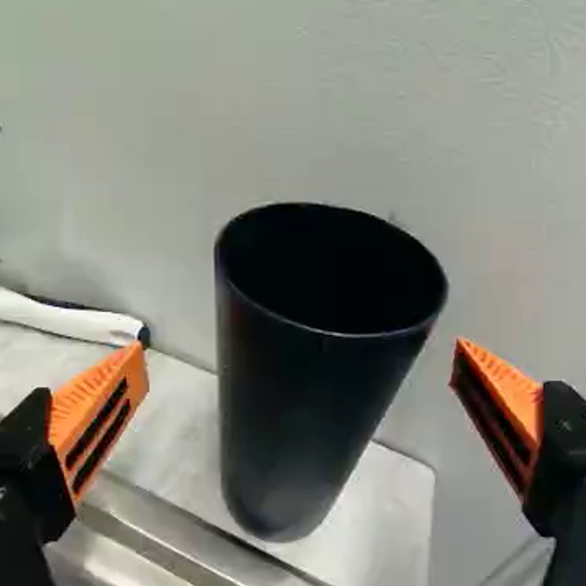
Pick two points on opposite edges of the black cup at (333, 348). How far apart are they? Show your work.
Actual span ≈ 13.6 cm
Edge pixels: (329, 205), (338, 491)
Span in pixels = sqrt((338 - 329)^2 + (491 - 205)^2) = 286 px
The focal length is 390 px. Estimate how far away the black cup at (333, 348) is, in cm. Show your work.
Distance = focal length * actual span / span in pixels = 390 * 13.6 / 286 = 18.5 cm
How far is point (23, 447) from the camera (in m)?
0.106
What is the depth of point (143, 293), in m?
0.293
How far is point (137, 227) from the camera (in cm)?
26.5
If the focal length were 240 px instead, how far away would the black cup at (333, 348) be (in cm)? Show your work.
Distance = focal length * actual span / span in pixels = 240 * 13.6 / 286 = 11.4 cm
